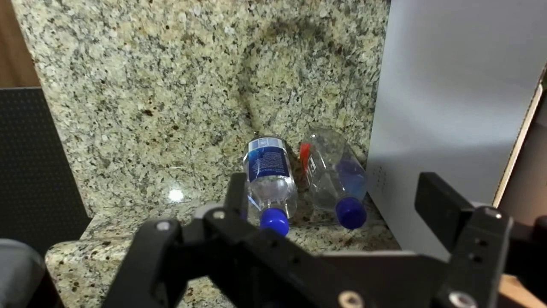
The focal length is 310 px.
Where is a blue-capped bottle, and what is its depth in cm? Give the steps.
Position in the image: (333, 169)
Edges: (309, 185), (363, 169)
Apparent span = √((363 − 309)² + (185 − 169)²) = 56 px
True span ≈ 6.7 cm
Depth = focal length × true span / apparent span = 310 × 6.7 / 56 = 37.1 cm
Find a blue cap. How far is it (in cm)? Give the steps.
Position in the image: (350, 208)
Edges: (345, 198), (355, 228)
Apparent span = √((355 − 345)² + (228 − 198)²) = 32 px
True span ≈ 3.3 cm
Depth = focal length × true span / apparent span = 310 × 3.3 / 32 = 32.0 cm
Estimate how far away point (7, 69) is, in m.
1.17
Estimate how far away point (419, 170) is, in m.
0.34
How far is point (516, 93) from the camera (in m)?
0.21
